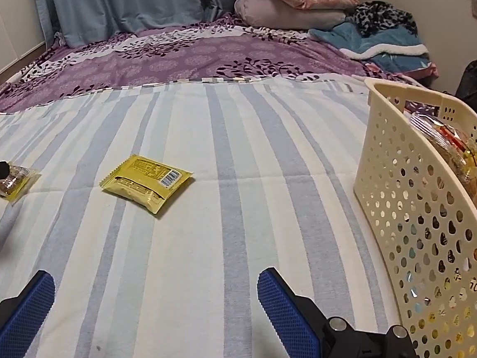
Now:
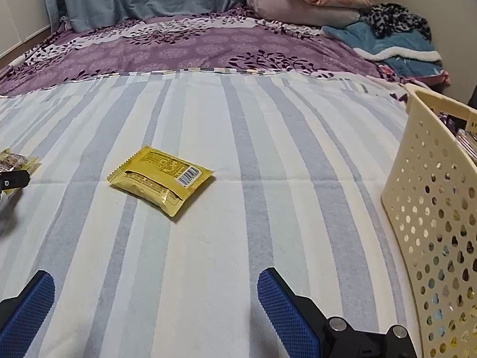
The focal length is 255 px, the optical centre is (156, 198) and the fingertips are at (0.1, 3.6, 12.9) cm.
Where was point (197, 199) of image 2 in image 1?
[178, 198]
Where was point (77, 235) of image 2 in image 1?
[73, 235]
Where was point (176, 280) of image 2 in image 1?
[159, 269]
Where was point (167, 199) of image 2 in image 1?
[151, 199]
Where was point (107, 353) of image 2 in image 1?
[99, 335]
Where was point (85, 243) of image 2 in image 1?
[80, 242]
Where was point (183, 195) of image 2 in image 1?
[165, 195]
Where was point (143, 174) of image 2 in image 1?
[130, 179]
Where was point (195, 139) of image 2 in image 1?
[179, 147]
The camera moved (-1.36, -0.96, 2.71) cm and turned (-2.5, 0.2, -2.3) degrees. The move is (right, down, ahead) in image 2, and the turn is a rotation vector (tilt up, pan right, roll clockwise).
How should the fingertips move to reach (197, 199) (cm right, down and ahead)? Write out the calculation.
Match in image 1: (178, 198)
Lens distortion: small
With the camera's turn undone = (178, 198) rotated by (2.5, -0.2, 2.3) degrees = (177, 188)
Shift in x = 177 - 197 = -20 px
Pixels from centre = 177 - 156 = 21 px
Depth = (focal length * move right - pixels from centre * move ahead) / shift = (255 * (-1.36) - 21 * 2.71) / (-20) = (-346.8 - 56.91) / (-20) = -403.71 / (-20) = 20.2 cm
Right of the camera = (x - centre x) * depth / focal length = (197 - 156) * 20.2 / 255 = 3.2 cm
Down from the camera = (y - centre y) * depth / focal length = (199 - 198) * 20.2 / 255 = 0.1 cm
Offset = (right, down, depth) - fingertips = (3.2, 0.1, 20.2) - (0.1, 3.6, 12.9) = (3.1, -3.5, 7.3) cm
Between the fingers? no
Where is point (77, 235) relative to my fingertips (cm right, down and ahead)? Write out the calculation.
Match in image 1: (73, 235)
Lens distortion: small
With the camera's turn undone = (73, 235) rotated by (2.5, -0.2, 2.3) degrees = (71, 220)
Shift in y = 220 - 235 = -15 px
Pixels from centre = 220 - 198 = 22 px
Depth = (focal length * move down - pixels from centre * move ahead) / shift = (255 * (-0.96) - 22 * 2.71) / (-15) = (-244.8 - 59.62) / (-15) = -304.42 / (-15) = 20.3 cm
Right of the camera ~ -6.6 cm
Down from the camera ~ 3.0 cm
Offset = (right, down, depth) - fingertips = (-6.6, 3.0, 20.3) - (0.1, 3.6, 12.9) = (-6.7, -0.6, 7.4) cm
Between the fingers? no
